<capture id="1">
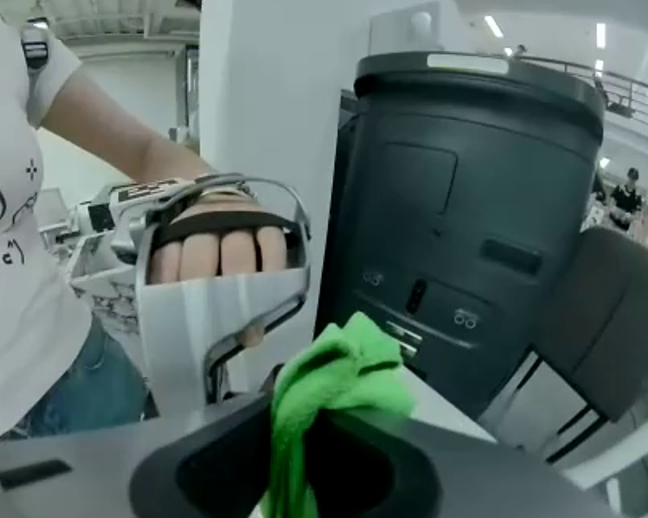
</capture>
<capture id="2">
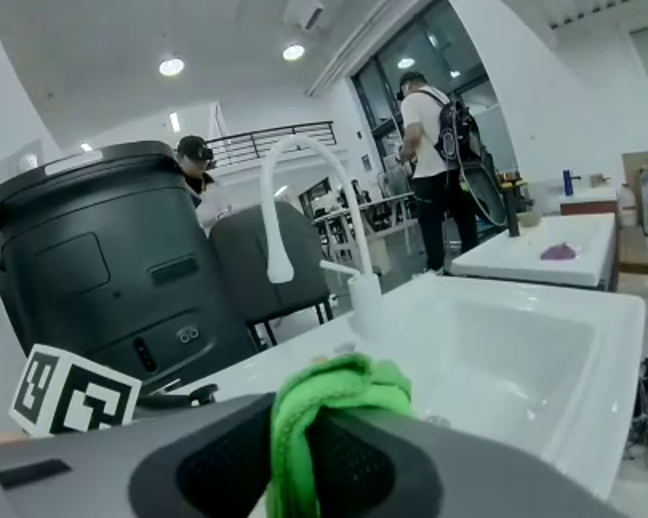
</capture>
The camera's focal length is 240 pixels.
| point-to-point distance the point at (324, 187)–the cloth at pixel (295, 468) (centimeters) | 692 |
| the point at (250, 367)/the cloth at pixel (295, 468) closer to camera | cloth at pixel (295, 468) |
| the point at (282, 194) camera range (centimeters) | 637 |
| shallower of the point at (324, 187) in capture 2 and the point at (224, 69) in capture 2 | point at (224, 69) in capture 2 |
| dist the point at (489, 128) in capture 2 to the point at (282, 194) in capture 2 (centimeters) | 488 |
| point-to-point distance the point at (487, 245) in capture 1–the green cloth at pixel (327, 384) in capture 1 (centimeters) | 46 |
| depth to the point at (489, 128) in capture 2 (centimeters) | 361 |
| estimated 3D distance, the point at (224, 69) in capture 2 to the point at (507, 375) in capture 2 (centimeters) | 622 |
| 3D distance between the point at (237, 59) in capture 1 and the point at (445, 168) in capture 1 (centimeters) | 40 |
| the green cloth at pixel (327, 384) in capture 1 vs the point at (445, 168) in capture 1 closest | green cloth at pixel (327, 384) in capture 1 |
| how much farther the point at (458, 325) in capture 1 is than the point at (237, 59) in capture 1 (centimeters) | 17 |
